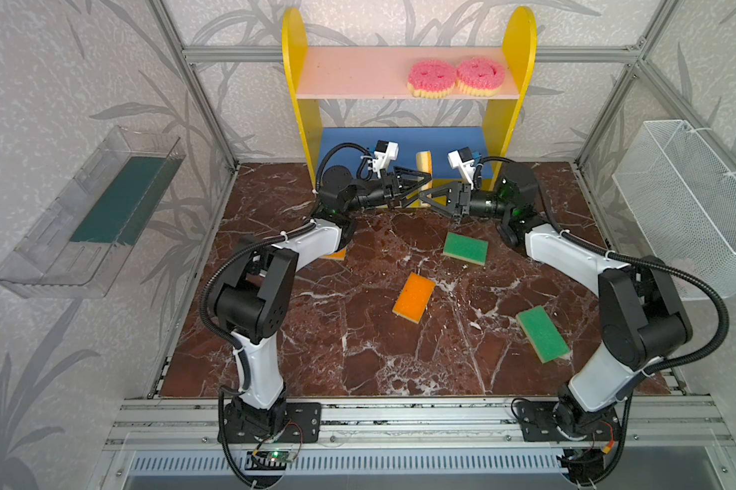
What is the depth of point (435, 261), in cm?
100.3
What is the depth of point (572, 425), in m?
0.67
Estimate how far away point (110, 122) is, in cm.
74.9
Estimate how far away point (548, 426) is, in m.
0.74
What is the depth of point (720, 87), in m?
0.76
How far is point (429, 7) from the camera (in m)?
0.90
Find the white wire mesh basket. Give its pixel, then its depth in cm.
(718, 229), 62.3 cm
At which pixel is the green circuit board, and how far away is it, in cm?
(282, 455), 71.5 cm
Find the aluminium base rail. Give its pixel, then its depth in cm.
(423, 424), 76.6 cm
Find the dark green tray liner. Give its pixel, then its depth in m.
(134, 194), 0.661 m
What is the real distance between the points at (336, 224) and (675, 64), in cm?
88.8
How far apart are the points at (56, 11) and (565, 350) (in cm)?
119.4
